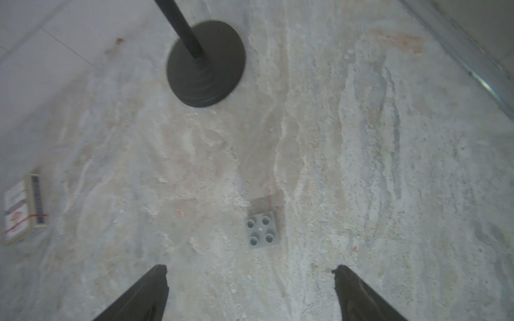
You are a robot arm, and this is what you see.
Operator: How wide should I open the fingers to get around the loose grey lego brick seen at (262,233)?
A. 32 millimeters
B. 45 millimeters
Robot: A.
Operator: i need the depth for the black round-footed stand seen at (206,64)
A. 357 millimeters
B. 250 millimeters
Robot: B.
